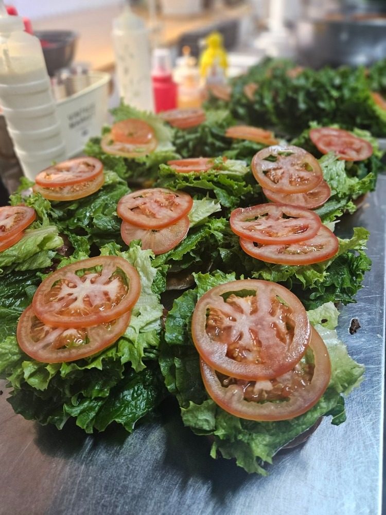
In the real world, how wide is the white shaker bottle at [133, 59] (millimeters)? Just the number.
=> 66
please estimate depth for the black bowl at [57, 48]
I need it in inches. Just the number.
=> 45.9
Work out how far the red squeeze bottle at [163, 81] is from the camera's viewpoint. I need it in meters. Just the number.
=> 1.195
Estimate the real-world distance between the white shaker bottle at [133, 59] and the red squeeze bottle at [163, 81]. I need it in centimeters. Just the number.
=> 8.8
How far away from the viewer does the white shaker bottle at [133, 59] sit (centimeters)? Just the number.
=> 113.1
